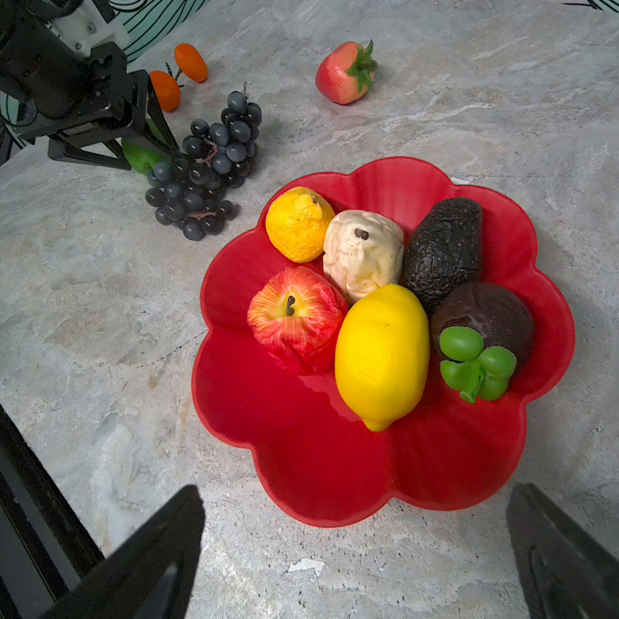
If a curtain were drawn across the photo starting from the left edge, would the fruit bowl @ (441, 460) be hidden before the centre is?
no
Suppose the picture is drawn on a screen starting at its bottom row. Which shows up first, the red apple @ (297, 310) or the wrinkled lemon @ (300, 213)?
the red apple
